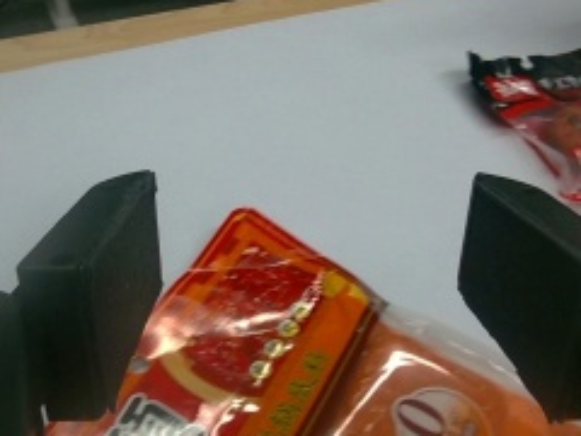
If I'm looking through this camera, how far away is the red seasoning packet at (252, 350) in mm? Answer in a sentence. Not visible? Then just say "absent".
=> The estimated depth of the red seasoning packet at (252, 350) from the camera is 220 mm.
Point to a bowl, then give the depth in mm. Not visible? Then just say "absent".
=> absent
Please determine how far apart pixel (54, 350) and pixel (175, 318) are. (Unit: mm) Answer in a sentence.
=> The estimated distance from pixel (175, 318) to pixel (54, 350) is 157 mm.
